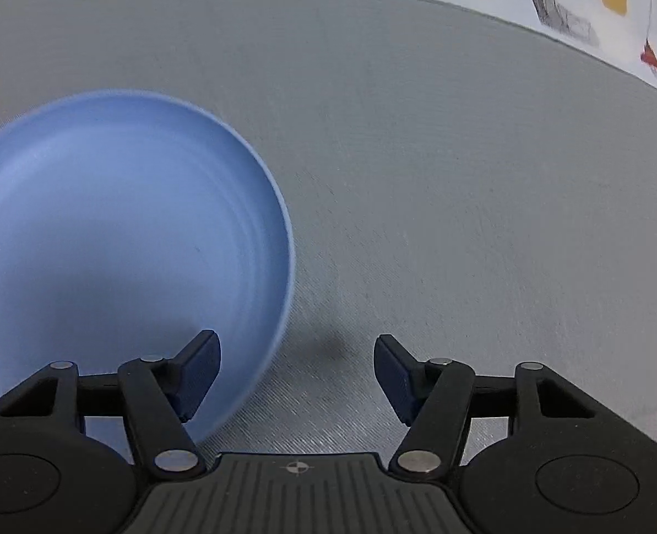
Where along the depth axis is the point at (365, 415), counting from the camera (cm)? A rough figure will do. It's 17 centimetres away.
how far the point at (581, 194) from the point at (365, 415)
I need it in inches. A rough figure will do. My estimate is 8 inches.
